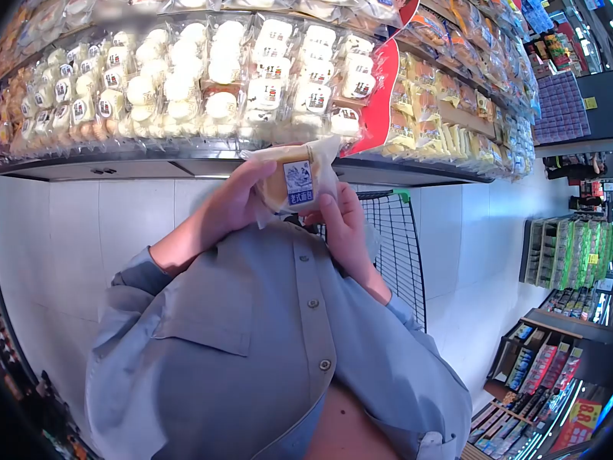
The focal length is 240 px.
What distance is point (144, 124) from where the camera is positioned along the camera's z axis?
374 millimetres

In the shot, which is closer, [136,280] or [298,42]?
[136,280]

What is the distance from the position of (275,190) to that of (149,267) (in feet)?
0.70

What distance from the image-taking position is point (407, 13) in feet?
0.95

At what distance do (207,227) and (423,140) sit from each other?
528 mm

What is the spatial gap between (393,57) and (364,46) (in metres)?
0.07

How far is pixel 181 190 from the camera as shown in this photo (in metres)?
1.29

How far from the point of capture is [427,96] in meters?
0.47

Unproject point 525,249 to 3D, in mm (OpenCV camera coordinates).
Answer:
(2935, 363, 2134)

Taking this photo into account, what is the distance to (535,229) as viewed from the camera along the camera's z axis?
6.578 feet

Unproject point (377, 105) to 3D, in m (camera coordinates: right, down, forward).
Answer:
(0.159, -0.279, 0.462)

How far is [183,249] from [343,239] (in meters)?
0.23

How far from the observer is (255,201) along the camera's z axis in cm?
32.0

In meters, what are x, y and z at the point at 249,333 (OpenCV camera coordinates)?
(-0.053, 0.096, 0.199)

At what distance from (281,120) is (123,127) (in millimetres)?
364

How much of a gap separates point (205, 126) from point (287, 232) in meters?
0.30

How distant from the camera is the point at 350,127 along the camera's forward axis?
47.2 centimetres

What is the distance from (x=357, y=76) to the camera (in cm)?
41.2

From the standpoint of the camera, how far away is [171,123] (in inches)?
15.80
